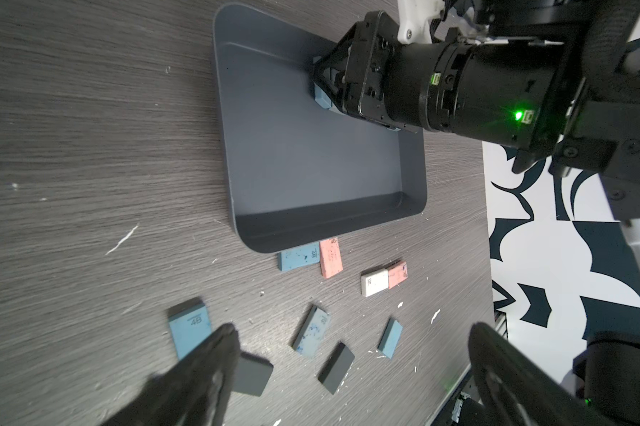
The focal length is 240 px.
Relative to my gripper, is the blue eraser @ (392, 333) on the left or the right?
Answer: From what I can see, right.
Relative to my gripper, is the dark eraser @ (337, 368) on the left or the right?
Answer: From what I can see, left.
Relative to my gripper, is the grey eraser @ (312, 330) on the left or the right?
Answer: From what I can see, left.
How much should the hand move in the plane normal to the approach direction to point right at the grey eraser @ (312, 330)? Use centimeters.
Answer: The gripper should go 3.9 cm left and 14.5 cm down.
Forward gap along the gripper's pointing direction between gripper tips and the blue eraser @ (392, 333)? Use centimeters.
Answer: Approximately 17.0 cm.
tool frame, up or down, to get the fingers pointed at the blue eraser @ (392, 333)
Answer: Move the gripper down.
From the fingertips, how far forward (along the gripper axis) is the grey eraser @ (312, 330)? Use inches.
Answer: About 4.4 in, forward only.
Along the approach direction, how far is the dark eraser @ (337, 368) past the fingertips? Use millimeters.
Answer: Roughly 107 mm.
